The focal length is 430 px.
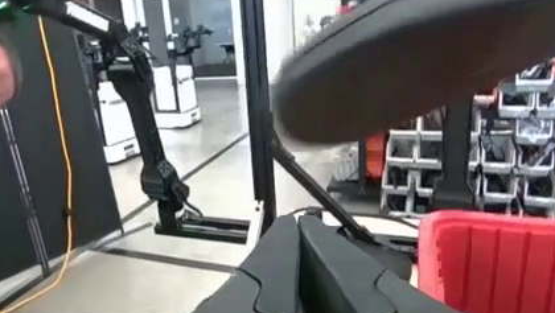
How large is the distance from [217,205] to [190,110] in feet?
7.07

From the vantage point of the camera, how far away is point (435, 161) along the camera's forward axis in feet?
7.31

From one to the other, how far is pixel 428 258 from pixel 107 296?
1972mm

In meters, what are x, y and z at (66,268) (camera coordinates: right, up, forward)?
(-1.172, -0.624, 2.282)

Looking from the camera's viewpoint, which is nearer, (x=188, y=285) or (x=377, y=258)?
(x=377, y=258)

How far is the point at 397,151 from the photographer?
7.612 ft

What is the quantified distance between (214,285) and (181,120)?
9.782 feet

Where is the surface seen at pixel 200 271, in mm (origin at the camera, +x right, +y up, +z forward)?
(-411, -606, 2219)

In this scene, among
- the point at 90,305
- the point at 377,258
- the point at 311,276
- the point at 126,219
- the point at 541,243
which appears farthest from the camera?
the point at 126,219

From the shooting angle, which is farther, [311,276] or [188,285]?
[188,285]

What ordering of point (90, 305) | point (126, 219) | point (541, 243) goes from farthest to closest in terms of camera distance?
point (126, 219)
point (90, 305)
point (541, 243)

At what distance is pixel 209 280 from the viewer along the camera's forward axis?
7.026ft

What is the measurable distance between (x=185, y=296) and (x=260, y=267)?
2107 mm

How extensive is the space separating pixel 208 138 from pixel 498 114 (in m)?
2.94

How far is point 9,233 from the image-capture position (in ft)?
7.01

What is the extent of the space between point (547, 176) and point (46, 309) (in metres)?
2.49

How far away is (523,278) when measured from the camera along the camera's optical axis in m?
0.53

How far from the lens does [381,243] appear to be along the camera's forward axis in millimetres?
811

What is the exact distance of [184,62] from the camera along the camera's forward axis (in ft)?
15.71

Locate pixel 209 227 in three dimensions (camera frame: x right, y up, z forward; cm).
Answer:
(-15.6, -16.2, 96.1)

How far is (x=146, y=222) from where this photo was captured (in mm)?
2765

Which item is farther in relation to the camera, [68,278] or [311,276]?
[68,278]

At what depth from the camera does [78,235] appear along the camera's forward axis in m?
2.43
